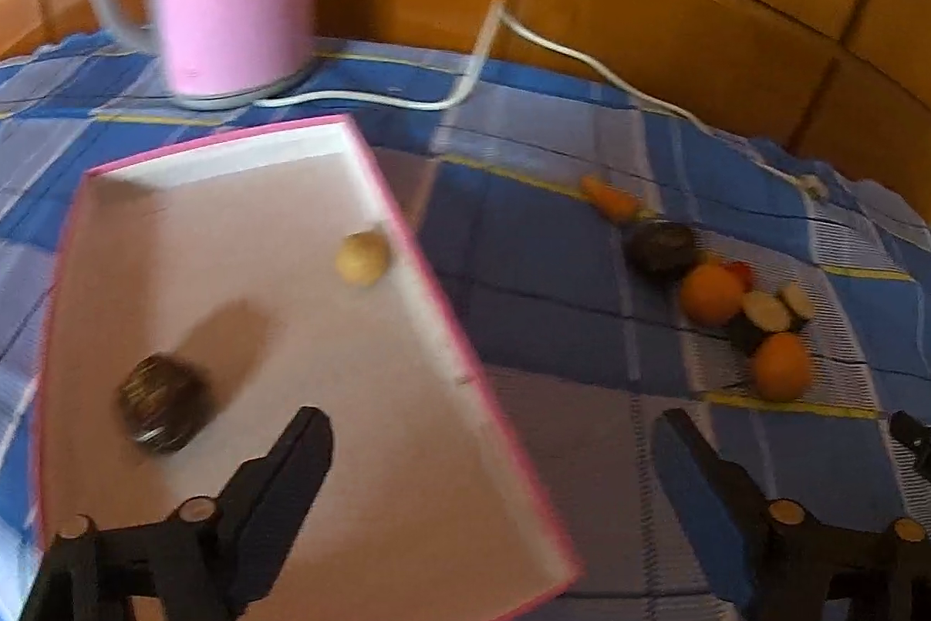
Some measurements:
**Question:** Distance, the small pale round fruit located at 363,257 to the pink electric kettle located at 231,3? Answer in meters.
**Answer:** 0.249 meters

**Question:** Which one's further back, the pink electric kettle or the small pale round fruit located at 363,257?
**Answer:** The pink electric kettle

**Question:** How wide do my fingers need to spread to hold the small pale round fruit located at 363,257? Answer in meters.
**Answer:** 0.027 meters

